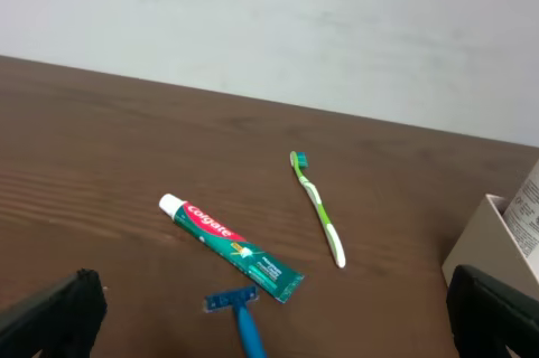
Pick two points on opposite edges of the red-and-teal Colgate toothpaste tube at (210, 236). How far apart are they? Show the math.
Physical span ≈ 14.5 cm
Edges: (159, 203), (293, 289)
Apparent span = √((293 - 159)² + (289 - 203)²) = 159 px
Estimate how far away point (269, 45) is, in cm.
56.7
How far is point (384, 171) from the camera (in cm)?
48.4
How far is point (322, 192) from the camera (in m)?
0.421
